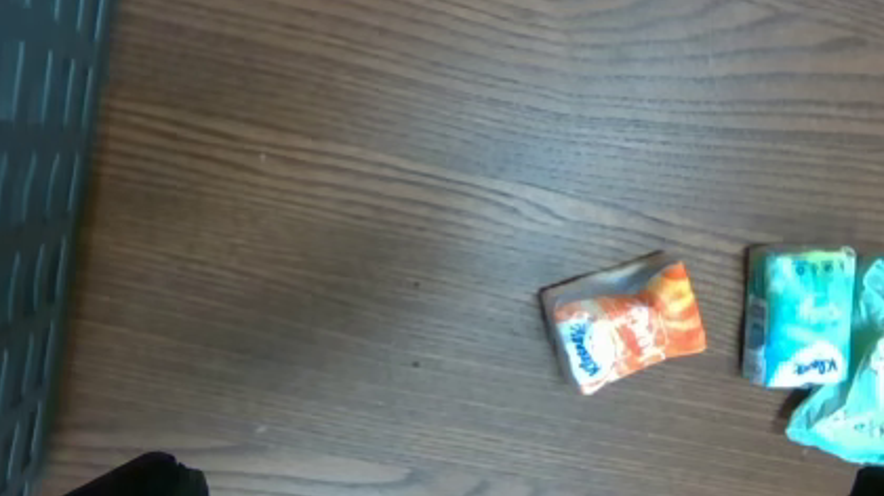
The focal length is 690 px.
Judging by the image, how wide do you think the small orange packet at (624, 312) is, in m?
0.075 m.
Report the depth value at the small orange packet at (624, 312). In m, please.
0.341 m.
